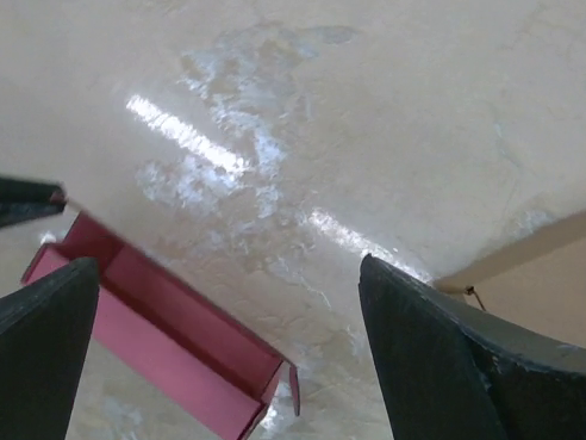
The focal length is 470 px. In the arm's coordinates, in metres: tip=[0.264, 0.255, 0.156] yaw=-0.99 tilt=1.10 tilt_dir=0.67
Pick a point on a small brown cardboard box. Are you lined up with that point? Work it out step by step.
Small brown cardboard box: pixel (540, 283)
Going straight down, the gripper lands at: (267, 287)
Gap right in the image ≈ 0.131 m
Gap up in the image ≈ -0.002 m
Image right, in the arm's axes = (cos(yaw), sin(yaw)) = (cos(-0.99), sin(-0.99)) = (0.549, -0.836)
Image up, in the arm's axes = (-sin(yaw), cos(yaw)) = (0.836, 0.549)
Move = gap right × image right + gap up × image up = 0.131 × (0.549, -0.836) + (-0.002) × (0.836, 0.549) = (0.070, -0.111) m
New position = tip + move = (0.264, 0.255) + (0.070, -0.111) = (0.334, 0.144) m
Length of the move = √(0.070² + (-0.111)²) = 0.131 m
Lined up (within 0.02 m)? 0.131 ≥ 0.02, so no
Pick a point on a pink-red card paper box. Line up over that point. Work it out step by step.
Pink-red card paper box: pixel (212, 372)
Going straight down, the gripper lands at: (267, 287)
Gap right in the image ≈ -0.015 m
Gap up in the image ≈ -0.039 m
Image right, in the arm's axes = (cos(yaw), sin(yaw)) = (cos(-0.99), sin(-0.99)) = (0.549, -0.836)
Image up, in the arm's axes = (-sin(yaw), cos(yaw)) = (0.836, 0.549)
Move = gap right × image right + gap up × image up = -0.015 × (0.549, -0.836) + (-0.039) × (0.836, 0.549) = (-0.041, -0.009) m
New position = tip + move = (0.264, 0.255) + (-0.041, -0.009) = (0.223, 0.246) m
Length of the move = √((-0.041)² + (-0.009)²) = 0.042 m
Lined up to begin with (within 0.02 m)? 0.042 ≥ 0.02, so no
